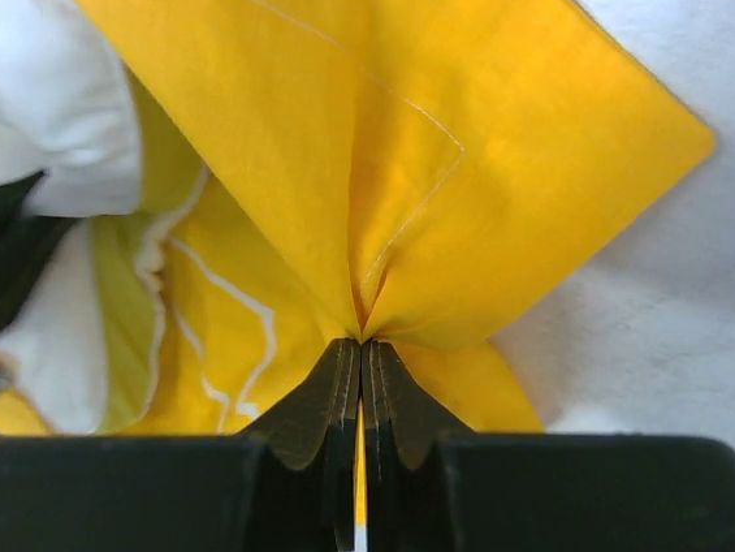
| deeper of pixel column 314, row 160 and pixel column 692, row 29 | pixel column 314, row 160 |
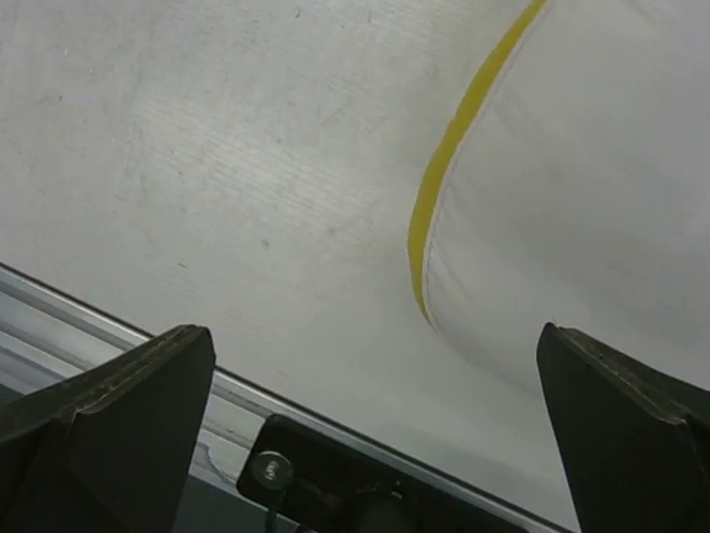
| deeper of pixel column 56, row 365 and pixel column 15, row 517 | pixel column 56, row 365 |
